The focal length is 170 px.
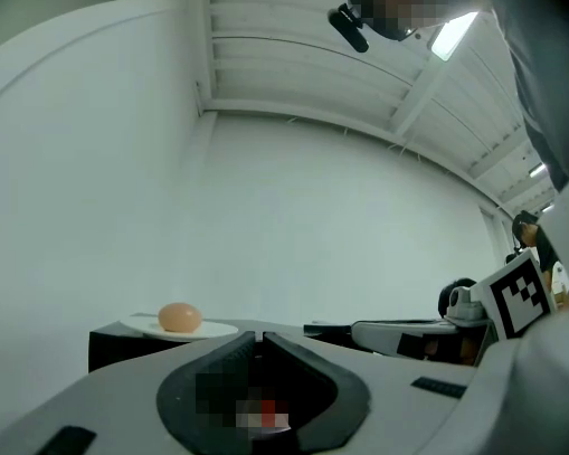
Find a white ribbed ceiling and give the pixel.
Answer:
(282, 66)

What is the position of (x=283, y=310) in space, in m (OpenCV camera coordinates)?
(0.002, 0.479, 0.906)

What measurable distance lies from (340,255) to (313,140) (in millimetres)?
1108

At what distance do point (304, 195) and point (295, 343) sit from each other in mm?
1230

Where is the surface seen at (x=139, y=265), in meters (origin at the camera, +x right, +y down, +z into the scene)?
(-0.689, 0.166, 0.613)

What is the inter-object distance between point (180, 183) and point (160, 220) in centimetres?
31.7

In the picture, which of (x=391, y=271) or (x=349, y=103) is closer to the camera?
(x=391, y=271)

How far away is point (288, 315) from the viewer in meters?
0.899

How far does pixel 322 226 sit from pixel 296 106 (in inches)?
46.78

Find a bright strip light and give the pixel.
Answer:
(457, 35)

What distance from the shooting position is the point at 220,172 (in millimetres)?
1187

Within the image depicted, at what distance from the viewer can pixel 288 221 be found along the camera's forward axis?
1143 mm

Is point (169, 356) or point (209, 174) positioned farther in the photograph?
point (209, 174)

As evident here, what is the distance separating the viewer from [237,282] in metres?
0.905

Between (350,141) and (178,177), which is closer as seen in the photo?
(178,177)

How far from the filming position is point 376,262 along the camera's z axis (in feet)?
3.884

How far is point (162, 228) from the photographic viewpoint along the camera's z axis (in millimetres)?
845

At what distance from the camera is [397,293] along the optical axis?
44.39 inches

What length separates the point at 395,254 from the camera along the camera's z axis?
125.6 cm
